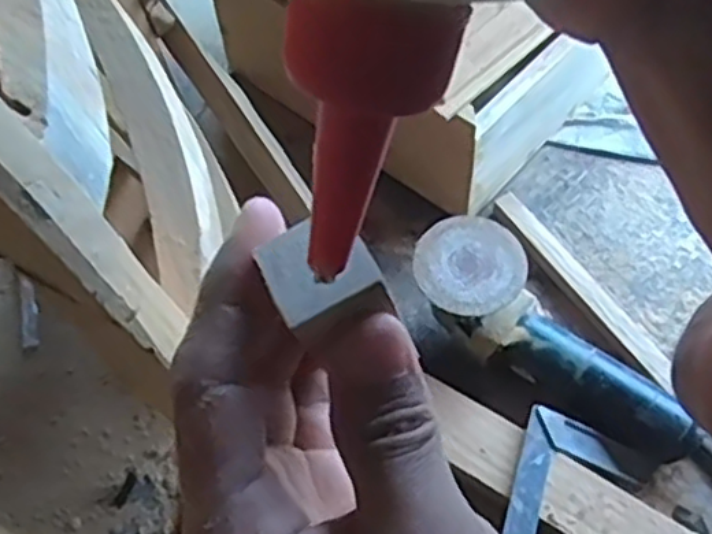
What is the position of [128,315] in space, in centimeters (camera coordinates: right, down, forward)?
(-6.1, 1.3, 23.0)

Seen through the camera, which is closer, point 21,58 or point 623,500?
point 21,58

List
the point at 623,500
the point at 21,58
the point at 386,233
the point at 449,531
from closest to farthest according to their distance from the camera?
the point at 449,531 < the point at 21,58 < the point at 623,500 < the point at 386,233

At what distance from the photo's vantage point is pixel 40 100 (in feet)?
0.69

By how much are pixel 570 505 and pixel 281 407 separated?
0.51 m

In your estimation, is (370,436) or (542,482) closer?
(370,436)

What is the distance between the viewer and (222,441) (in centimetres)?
18.9

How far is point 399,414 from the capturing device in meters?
0.20

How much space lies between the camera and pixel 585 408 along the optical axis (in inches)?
28.96

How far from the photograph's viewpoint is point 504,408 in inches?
29.66

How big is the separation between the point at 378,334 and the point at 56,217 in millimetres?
82

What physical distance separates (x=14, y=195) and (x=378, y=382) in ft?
0.31

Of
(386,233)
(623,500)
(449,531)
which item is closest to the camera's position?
(449,531)

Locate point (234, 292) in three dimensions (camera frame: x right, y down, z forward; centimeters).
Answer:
(-2.8, 0.6, 19.6)

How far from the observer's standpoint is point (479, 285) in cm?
71.4

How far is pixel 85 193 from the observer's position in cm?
21.7

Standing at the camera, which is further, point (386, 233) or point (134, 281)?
point (386, 233)

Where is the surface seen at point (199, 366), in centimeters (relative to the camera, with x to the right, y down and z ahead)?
(-3.5, 2.2, 19.2)

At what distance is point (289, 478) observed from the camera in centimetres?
22.6

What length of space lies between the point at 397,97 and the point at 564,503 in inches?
23.60

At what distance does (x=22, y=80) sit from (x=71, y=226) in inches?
1.57

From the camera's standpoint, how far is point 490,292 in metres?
0.71
